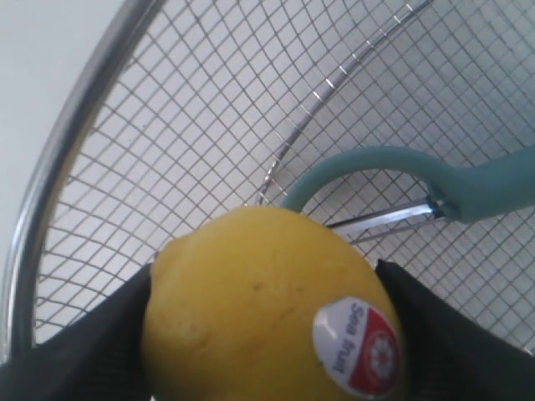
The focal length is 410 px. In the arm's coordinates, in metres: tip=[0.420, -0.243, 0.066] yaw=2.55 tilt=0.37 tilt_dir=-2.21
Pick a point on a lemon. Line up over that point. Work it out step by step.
Lemon: at (267, 305)
Where the gripper would land: (271, 291)
Error right in the picture ≈ -0.002 m
Error up in the picture ≈ 0.008 m, after correcting for the viewing angle (in raw pixels, the point is below the landing spot)
Picture right, in the arm's axes = (cos(yaw), sin(yaw)) = (cos(2.55), sin(2.55)) = (-0.830, 0.558)
Picture up, in the arm's axes = (-sin(yaw), cos(yaw)) = (-0.558, -0.830)
Move = error right × picture right + error up × picture up = -0.002 × (-0.830, 0.558) + 0.008 × (-0.558, -0.830) = (-0.003, -0.008) m
New position = tip + move = (0.420, -0.243) + (-0.003, -0.008) = (0.417, -0.251) m
Length of the move = √((-0.003)² + (-0.008)²) = 0.009 m
Lined up already (within 0.02 m)? 0.009 < 0.02, so yes
